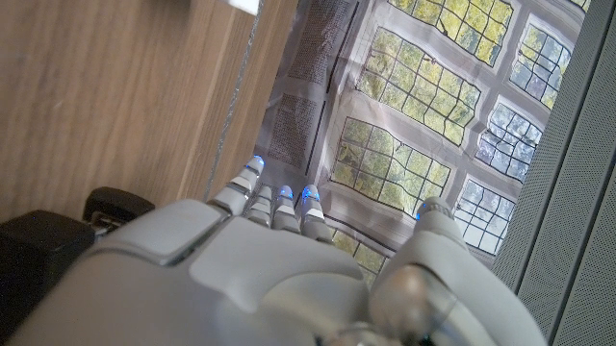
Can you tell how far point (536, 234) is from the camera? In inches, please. Relative to the camera, point (536, 234) sits at a depth of 47 in.
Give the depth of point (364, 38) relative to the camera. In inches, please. The camera is separated from point (364, 38) by 21 in.
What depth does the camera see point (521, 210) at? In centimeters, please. From the lens, point (521, 210) is about 130 cm away.
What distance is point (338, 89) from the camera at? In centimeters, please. The estimated depth of point (338, 89) from the camera is 54 cm.
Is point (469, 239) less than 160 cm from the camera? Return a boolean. True
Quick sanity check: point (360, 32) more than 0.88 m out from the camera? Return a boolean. False
